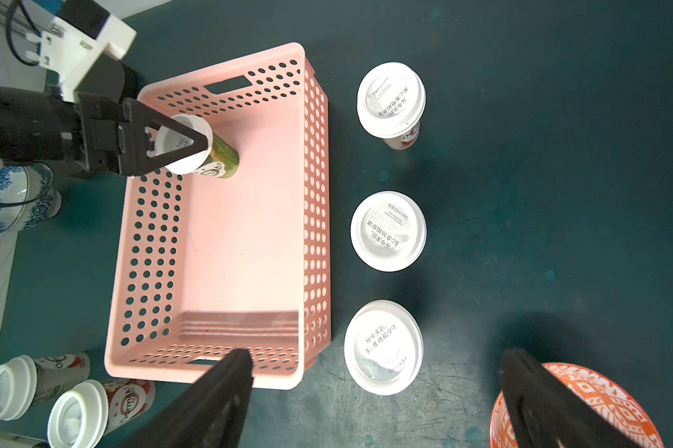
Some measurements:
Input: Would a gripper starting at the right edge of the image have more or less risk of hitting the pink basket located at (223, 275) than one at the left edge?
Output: Less.
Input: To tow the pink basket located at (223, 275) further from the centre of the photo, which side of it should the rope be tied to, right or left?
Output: Left.
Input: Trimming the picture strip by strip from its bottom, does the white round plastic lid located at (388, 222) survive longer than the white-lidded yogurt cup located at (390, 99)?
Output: No.
